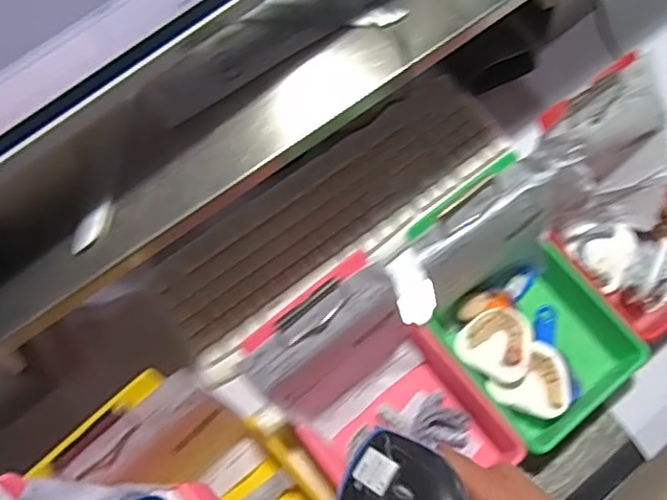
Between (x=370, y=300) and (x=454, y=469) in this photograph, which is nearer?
(x=454, y=469)

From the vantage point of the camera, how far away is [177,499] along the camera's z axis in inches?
18.33

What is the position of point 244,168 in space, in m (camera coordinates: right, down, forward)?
(-0.068, -0.065, 0.509)

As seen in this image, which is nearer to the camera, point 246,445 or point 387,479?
point 387,479

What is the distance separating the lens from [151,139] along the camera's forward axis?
51.4 centimetres

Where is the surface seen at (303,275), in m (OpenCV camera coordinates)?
(-0.030, 0.027, 0.691)

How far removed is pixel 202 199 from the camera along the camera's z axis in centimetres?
50.0

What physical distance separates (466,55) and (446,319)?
0.321 meters

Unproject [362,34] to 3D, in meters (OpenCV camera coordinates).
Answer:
(0.026, -0.183, 0.526)

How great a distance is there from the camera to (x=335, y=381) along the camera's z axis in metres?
0.643

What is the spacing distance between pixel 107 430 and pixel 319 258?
0.915ft

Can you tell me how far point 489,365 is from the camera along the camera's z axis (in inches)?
24.13

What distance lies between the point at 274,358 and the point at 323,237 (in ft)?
0.726

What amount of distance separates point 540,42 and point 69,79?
0.583 m

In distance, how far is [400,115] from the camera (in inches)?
28.86

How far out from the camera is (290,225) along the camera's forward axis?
0.710 m

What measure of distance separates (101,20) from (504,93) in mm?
520

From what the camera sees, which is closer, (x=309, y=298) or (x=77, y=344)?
(x=309, y=298)

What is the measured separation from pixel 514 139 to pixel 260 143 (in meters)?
0.349

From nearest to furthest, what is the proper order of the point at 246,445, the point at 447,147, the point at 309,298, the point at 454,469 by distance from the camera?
the point at 454,469 < the point at 309,298 < the point at 246,445 < the point at 447,147

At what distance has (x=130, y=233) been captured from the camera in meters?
0.492

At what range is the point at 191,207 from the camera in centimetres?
49.7

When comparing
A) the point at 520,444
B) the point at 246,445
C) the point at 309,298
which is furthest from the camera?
the point at 246,445
